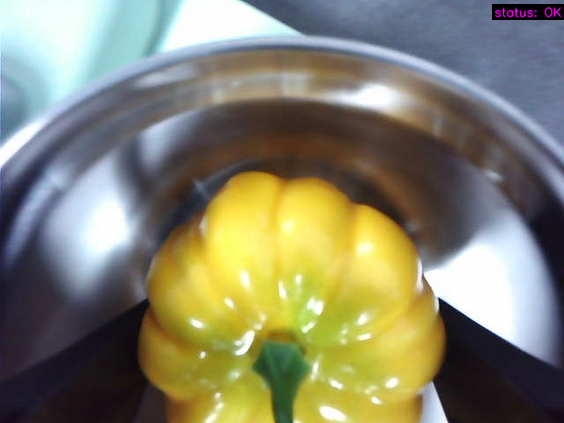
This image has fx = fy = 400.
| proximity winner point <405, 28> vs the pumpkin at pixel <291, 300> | the pumpkin at pixel <291, 300> |
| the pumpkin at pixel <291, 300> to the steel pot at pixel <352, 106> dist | 76 mm |
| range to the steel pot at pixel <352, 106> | 134 mm |
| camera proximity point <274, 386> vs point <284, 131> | point <274, 386> |
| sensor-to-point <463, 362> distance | 92 mm |
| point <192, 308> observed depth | 87 mm |
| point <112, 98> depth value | 138 mm |
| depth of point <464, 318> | 101 mm |
